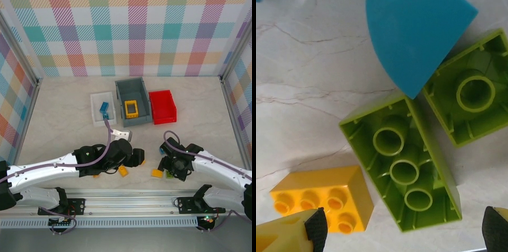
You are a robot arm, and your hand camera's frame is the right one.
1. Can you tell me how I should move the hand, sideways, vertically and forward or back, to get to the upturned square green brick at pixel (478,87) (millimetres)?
right: 30 millimetres / up: 51 millimetres / forward: 20 millimetres
